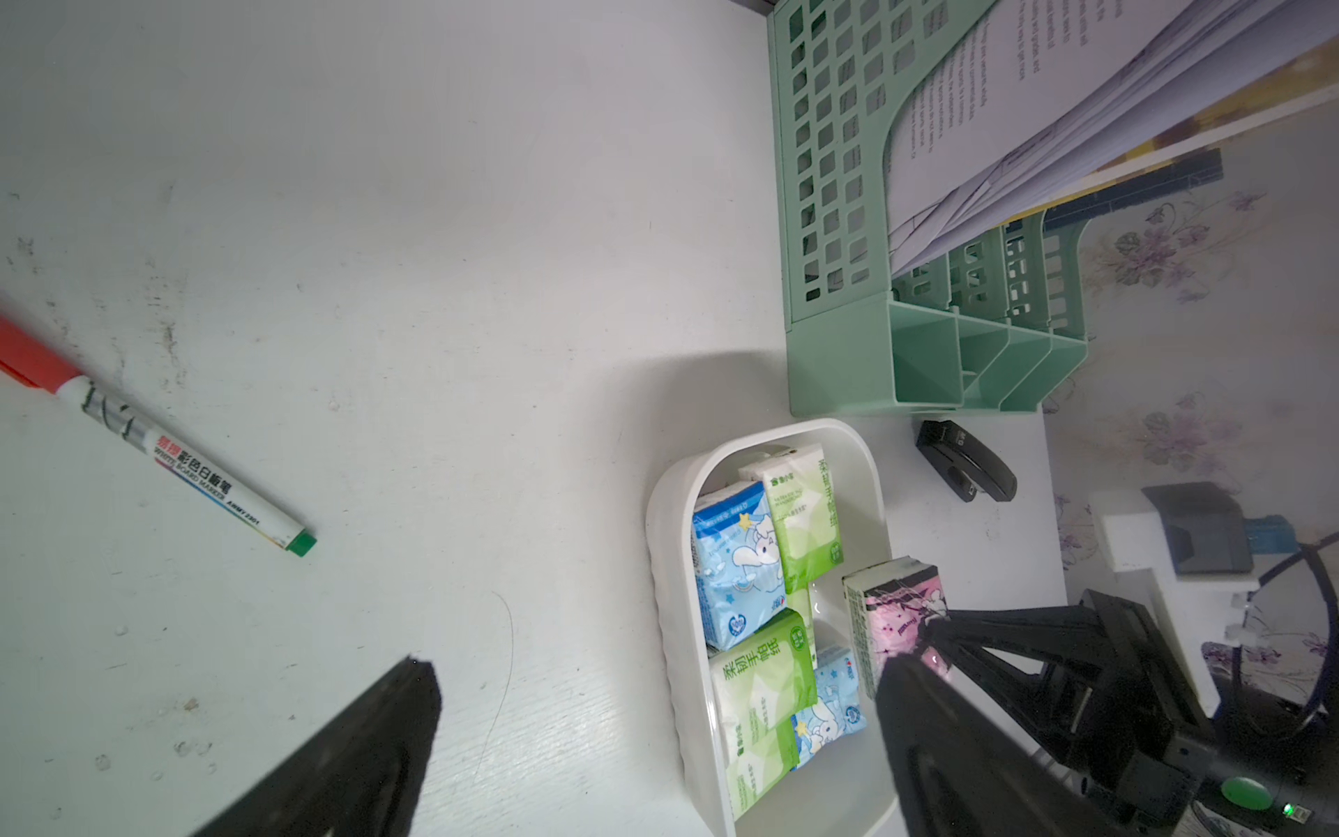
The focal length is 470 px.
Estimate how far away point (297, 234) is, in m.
0.223
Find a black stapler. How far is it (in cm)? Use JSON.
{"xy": [969, 466], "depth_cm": 44.6}
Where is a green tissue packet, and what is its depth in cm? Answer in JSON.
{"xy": [792, 475], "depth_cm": 28.4}
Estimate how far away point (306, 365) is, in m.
0.221
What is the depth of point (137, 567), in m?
0.188
